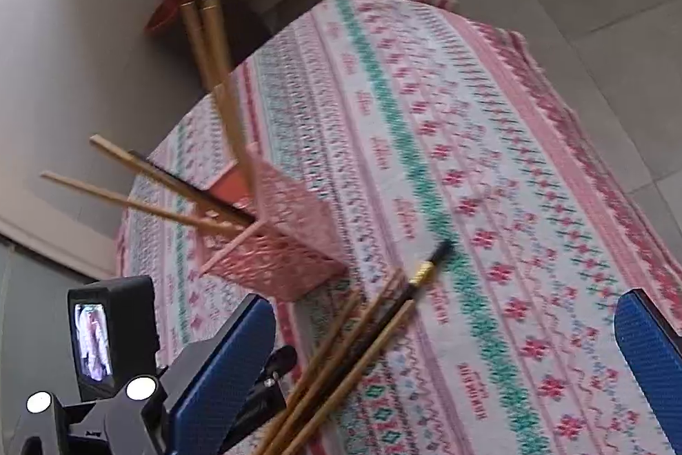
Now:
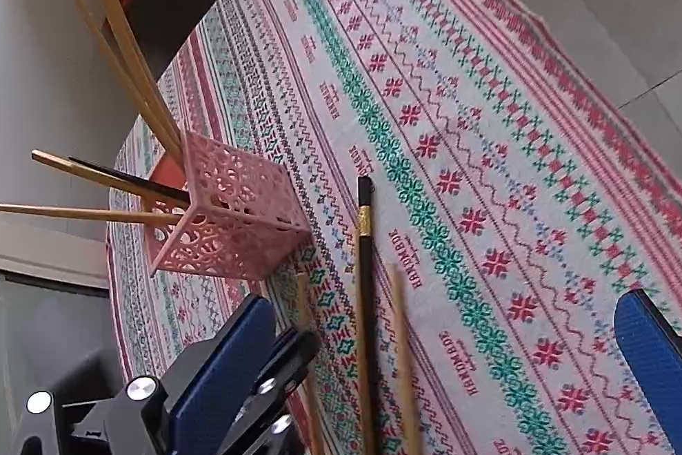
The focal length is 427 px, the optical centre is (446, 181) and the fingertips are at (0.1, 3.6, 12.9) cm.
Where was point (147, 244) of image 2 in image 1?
[198, 248]
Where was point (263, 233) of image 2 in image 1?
[306, 260]
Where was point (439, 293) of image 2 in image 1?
[462, 331]
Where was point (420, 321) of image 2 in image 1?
[443, 352]
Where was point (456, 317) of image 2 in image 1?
[475, 352]
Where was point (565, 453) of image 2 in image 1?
out of view
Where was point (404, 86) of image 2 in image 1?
[451, 152]
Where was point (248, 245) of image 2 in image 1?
[290, 268]
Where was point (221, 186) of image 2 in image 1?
[281, 209]
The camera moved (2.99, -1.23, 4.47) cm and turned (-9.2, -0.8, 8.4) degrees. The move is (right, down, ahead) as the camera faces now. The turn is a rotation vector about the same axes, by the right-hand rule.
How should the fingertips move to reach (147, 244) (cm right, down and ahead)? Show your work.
Same point in image 1: (198, 248)
Lens distortion: too large to triangulate
Estimated depth ≈ 23.2 cm
Right of the camera ≈ -20.0 cm
Down from the camera ≈ 4.2 cm
Offset = (right, down, depth) - fingertips = (-20.0, 4.2, 23.2) - (0.1, 3.6, 12.9) = (-20.1, 0.6, 10.3) cm
Between the fingers? no
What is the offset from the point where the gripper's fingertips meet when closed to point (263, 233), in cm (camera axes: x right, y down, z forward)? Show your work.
Same point in image 1: (306, 260)
Lens distortion: too large to triangulate
Estimated depth ≈ 26.2 cm
Right of the camera ≈ -12.0 cm
Down from the camera ≈ 3.5 cm
Offset = (right, down, depth) - fingertips = (-12.0, 3.5, 26.2) - (0.1, 3.6, 12.9) = (-12.1, -0.1, 13.3) cm
Between the fingers? no
